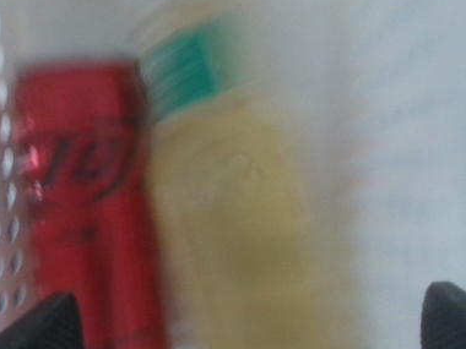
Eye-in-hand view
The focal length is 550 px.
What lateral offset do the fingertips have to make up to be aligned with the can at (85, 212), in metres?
Left 0.063 metres.
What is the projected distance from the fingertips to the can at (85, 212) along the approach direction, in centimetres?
10.6 centimetres.
